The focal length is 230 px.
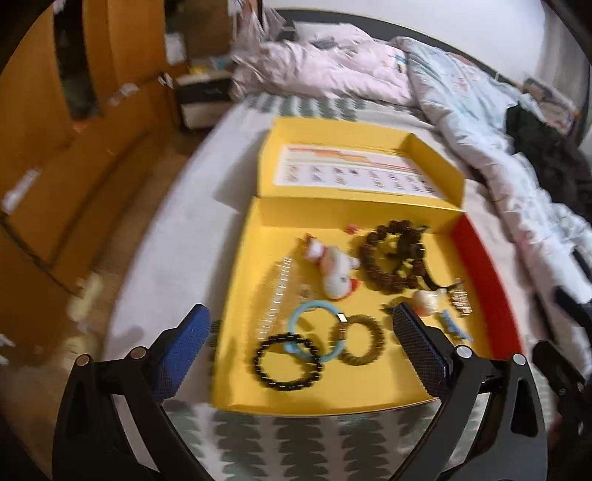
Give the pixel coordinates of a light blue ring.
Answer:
[318, 331]

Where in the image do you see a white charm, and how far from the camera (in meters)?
(336, 273), 0.224 meters

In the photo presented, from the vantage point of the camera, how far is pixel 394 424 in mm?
166

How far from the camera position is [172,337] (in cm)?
7.6

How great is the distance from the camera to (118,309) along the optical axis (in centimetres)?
24.4

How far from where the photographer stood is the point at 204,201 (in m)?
0.35

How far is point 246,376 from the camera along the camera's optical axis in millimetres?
196

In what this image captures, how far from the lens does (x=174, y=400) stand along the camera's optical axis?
0.17m

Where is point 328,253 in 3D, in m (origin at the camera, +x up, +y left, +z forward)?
(-0.012, -0.031, 0.232)

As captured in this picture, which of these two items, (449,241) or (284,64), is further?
(284,64)

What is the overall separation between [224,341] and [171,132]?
1585 millimetres

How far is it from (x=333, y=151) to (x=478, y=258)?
12.97 inches

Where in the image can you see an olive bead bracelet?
(360, 342)

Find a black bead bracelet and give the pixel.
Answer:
(286, 361)

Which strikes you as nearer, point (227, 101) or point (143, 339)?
point (143, 339)

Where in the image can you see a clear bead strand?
(278, 295)

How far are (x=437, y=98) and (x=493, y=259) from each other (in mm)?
676

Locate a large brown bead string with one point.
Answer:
(395, 259)

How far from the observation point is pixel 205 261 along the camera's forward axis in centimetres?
27.6

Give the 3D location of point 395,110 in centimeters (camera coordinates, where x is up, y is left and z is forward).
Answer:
(46.9, -35.2, 67.3)

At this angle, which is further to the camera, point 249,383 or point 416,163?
point 416,163

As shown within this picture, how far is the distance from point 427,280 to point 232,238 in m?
0.26

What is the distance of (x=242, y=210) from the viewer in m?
0.33
